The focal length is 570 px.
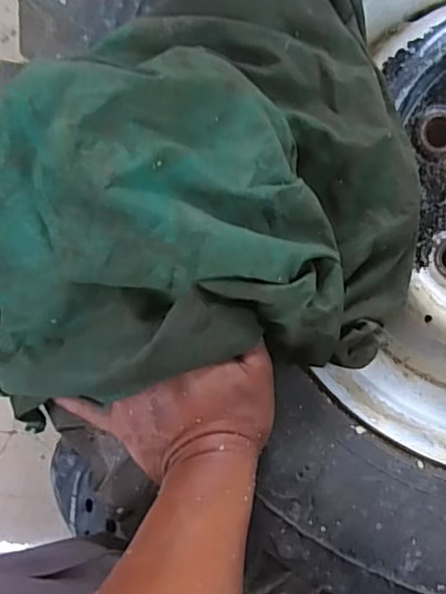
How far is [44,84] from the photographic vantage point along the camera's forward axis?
1.088 ft

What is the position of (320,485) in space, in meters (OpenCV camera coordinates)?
(0.067, 0.128, 0.374)

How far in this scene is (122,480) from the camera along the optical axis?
39.9cm

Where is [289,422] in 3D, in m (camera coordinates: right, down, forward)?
(0.046, 0.086, 0.383)

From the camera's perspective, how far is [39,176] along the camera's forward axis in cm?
33.7

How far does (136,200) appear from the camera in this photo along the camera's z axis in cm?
31.7

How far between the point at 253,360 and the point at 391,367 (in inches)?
5.95

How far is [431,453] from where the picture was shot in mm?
394

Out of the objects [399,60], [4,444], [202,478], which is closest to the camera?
[202,478]

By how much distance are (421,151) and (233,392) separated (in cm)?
23.9

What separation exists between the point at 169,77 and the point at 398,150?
155 mm

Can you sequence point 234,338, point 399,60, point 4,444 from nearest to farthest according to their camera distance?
point 234,338, point 399,60, point 4,444

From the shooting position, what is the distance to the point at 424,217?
423 mm

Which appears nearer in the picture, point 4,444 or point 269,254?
point 269,254

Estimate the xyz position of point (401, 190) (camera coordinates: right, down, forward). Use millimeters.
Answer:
(123, -72, 376)

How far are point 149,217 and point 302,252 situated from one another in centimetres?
9.0

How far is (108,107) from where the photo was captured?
0.316 metres

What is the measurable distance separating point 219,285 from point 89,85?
0.419 ft

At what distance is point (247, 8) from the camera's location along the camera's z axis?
38.7 cm

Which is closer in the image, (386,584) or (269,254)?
(269,254)

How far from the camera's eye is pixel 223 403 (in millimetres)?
343

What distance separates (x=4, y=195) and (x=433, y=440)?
0.325 m
